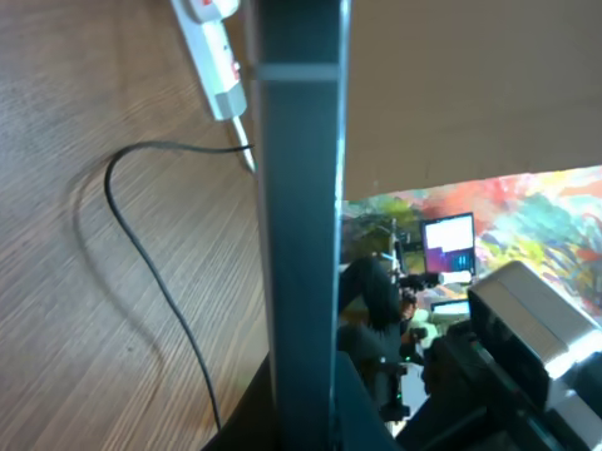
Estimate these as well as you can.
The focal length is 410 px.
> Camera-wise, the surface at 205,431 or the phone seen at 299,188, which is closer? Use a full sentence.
When the surface at 205,431 and the phone seen at 299,188 are compared by distance to the camera, the closer is the phone seen at 299,188.
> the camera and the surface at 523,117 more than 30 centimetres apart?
yes
